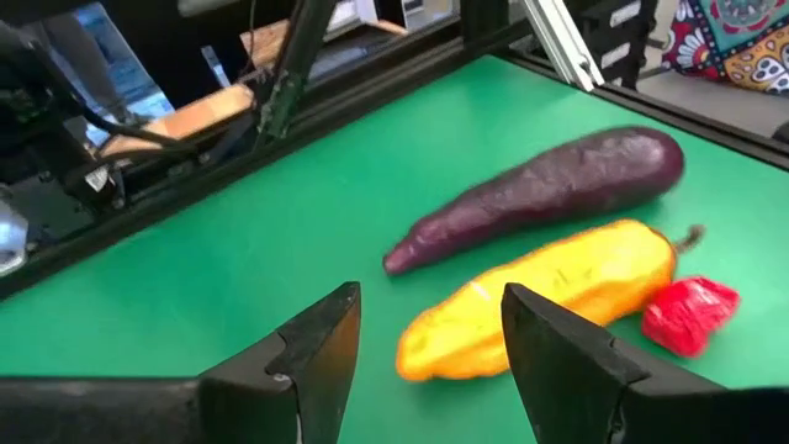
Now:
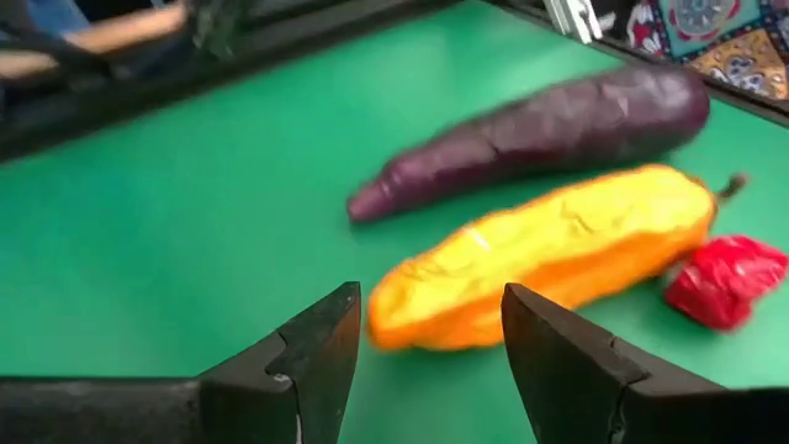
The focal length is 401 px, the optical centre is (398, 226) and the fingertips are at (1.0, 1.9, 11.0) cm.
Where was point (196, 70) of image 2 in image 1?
[262, 149]
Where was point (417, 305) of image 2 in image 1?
[435, 344]
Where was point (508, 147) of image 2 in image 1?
[505, 209]
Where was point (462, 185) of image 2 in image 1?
[472, 241]
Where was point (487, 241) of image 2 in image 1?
[488, 292]
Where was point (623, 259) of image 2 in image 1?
[597, 302]
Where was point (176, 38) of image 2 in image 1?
[244, 128]
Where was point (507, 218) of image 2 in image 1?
[503, 273]
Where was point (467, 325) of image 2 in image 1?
[475, 359]
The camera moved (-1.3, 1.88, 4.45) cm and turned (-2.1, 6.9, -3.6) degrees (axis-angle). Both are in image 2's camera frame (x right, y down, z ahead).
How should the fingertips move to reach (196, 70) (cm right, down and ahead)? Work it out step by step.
In image 1: (262, 149)
Lens distortion: small
With the camera's turn undone = (262, 149) rotated by (2.1, -6.9, 3.6) degrees = (210, 119)
Shift in y = 119 - 70 = 49 px
Pixels from centre = 119 - 226 = -107 px
Depth = (focal length * move down - pixels from centre * move ahead) / shift = (401 * 1.88 - (-107) * 4.45) / 49 = (753.88 - (-476.15)) / 49 = 1230.03 / 49 = 25.1 cm
Right of the camera ~ -12.8 cm
Down from the camera ~ -9.9 cm
From the fingertips = (right, down, depth) - fingertips = (-12.8, -9.9, 25.1) - (1.0, 1.9, 11.0) = (-13.8, -11.8, 14.1) cm
Would the fingertips close on that exact spot? no
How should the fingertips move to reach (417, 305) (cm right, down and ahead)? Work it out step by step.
In image 1: (435, 344)
Lens distortion: small
With the camera's turn undone = (435, 344) rotated by (2.1, -6.9, 3.6) degrees = (380, 328)
Shift in x = 380 - 417 = -37 px
Pixels from centre = 380 - 398 = -18 px
Depth = (focal length * move right - pixels from centre * move ahead) / shift = (401 * (-1.3) - (-18) * 4.45) / (-37) = (-521.3 - (-80.1)) / (-37) = -441.2 / (-37) = 11.9 cm
Right of the camera = (x - centre x) * depth / focal length = (417 - 398) * 11.9 / 401 = 0.6 cm
Down from the camera = (y - centre y) * depth / focal length = (305 - 226) * 11.9 / 401 = 2.3 cm
From the fingertips = (right, down, depth) - fingertips = (0.6, 2.3, 11.9) - (1.0, 1.9, 11.0) = (-0.4, 0.4, 0.9) cm
Would the fingertips close on that exact spot? maybe
